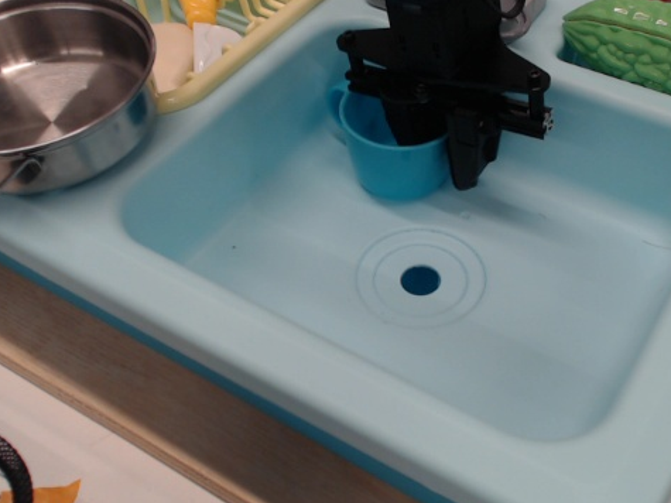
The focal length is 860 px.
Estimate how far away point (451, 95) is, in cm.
37.9
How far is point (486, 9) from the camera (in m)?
0.367
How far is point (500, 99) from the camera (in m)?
0.372
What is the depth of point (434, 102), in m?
0.385
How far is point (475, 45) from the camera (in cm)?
36.7
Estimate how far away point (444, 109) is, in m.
0.385
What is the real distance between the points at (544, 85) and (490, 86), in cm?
2.2
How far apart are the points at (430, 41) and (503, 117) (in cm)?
4.7
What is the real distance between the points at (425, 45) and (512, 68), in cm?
3.7
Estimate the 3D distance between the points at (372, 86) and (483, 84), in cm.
6.7
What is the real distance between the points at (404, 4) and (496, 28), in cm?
6.2
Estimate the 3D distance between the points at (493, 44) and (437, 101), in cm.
3.6
